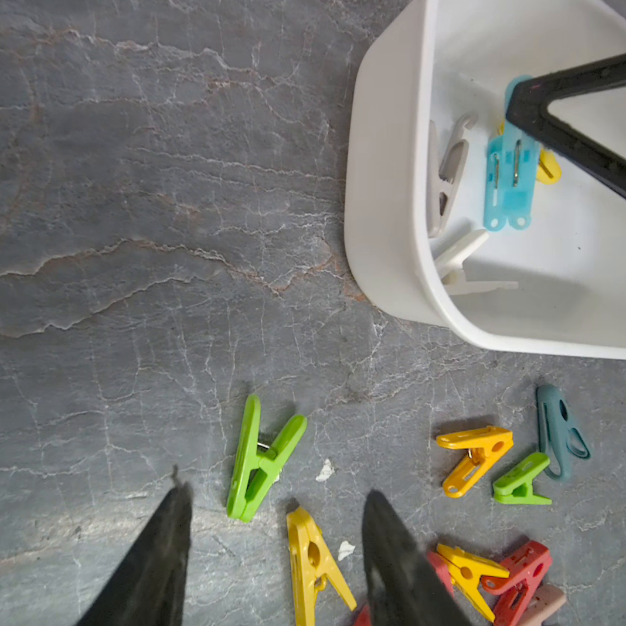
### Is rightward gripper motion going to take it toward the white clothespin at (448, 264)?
Yes.

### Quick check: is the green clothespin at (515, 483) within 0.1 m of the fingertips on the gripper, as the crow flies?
No.

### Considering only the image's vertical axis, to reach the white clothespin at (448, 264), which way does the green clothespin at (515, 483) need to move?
up

